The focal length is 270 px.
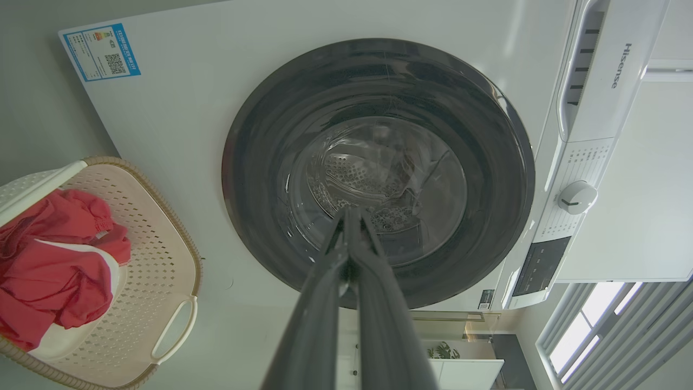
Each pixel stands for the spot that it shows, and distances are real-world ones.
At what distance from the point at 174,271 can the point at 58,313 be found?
17.1cm

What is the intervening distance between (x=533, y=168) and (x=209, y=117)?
487mm

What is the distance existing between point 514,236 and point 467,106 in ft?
0.726

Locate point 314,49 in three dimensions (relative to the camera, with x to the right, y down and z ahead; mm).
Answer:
(-40, -198, 327)

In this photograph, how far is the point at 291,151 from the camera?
0.418 meters

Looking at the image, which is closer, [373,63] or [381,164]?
[373,63]

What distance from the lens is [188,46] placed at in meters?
0.357

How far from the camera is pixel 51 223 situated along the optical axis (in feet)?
1.046

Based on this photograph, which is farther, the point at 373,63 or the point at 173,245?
the point at 173,245

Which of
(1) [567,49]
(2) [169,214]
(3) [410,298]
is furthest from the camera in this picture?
(3) [410,298]

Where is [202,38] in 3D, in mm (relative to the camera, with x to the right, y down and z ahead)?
(-197, -232, 351)

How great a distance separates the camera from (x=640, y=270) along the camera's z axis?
547mm

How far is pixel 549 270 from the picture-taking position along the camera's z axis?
1.772 feet

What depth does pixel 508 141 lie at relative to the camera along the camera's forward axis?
0.348 metres

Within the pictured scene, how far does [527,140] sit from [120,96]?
0.609 meters

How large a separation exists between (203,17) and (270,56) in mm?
99

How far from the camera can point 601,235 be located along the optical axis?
50.3 cm

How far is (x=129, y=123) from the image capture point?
0.423 meters

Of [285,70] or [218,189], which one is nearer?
[285,70]

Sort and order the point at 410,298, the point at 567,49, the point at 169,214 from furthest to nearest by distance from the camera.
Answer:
the point at 410,298, the point at 169,214, the point at 567,49

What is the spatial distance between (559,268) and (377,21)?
58.4 centimetres

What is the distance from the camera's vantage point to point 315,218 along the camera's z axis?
515 millimetres

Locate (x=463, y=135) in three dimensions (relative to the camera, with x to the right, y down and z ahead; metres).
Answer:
(0.161, -0.102, 0.367)
